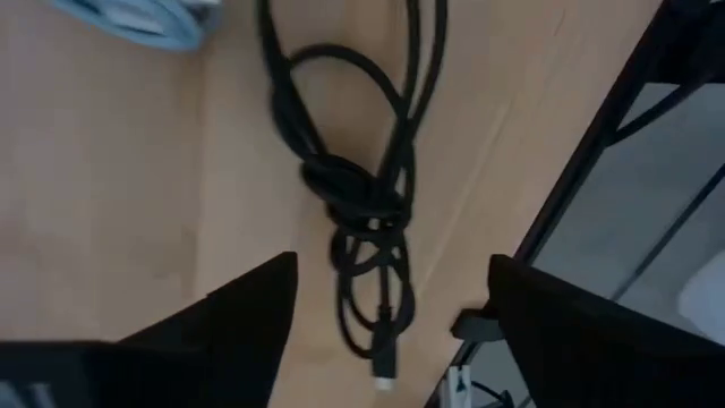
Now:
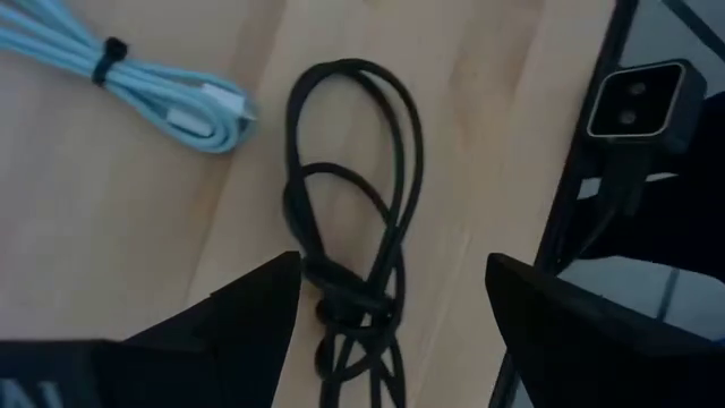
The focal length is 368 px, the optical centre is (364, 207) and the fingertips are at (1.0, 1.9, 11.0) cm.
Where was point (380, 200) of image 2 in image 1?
[389, 85]
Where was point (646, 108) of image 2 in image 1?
out of view
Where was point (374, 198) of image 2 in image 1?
[382, 84]
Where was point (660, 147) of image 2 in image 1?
out of view
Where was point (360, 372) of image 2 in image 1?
[369, 269]
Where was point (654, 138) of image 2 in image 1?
out of view
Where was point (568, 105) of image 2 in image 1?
out of view
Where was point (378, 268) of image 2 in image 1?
[386, 168]
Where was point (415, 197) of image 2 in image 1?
[431, 84]
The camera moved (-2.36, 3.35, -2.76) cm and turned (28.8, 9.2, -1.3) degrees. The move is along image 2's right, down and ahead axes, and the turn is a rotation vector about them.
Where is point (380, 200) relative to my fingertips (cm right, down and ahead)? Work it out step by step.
Match in image 1: (389, 85)
Lens distortion: small
Without the rotation = (389, 85) rotated by (-28.8, -9.2, 1.3) degrees = (329, 275)
Shift in y = 275 − 200 = 75 px
Pixels from centre = 275 − 207 = 68 px
Depth = (focal length × move down − pixels from centre × move ahead) / shift = (368 × 3.35 − 68 × (-2.76)) / 75 = (1232.8 − (-187.68)) / 75 = 1420.48 / 75 = 18.9 cm
Right of the camera = (x − centre x) × depth / focal length = (380 − 364) × 18.9 / 368 = 0.8 cm
Down from the camera = (y − centre y) × depth / focal length = (200 − 207) × 18.9 / 368 = -0.4 cm
Offset = (right, down, depth) − fingertips = (0.8, -0.4, 18.9) − (1.0, 1.9, 11.0) = (-0.2, -2.3, 7.9) cm
Between the fingers? no
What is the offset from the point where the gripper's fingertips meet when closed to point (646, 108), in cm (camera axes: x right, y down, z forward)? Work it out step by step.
Match in image 1: out of view, so can't triangulate
Depth ≈ 20.8 cm
Right of the camera ≈ 16.1 cm
Down from the camera ≈ -5.7 cm
Offset = (right, down, depth) − fingertips = (16.1, -5.7, 20.8) − (1.0, 1.9, 11.0) = (15.1, -7.6, 9.8) cm
Between the fingers? no
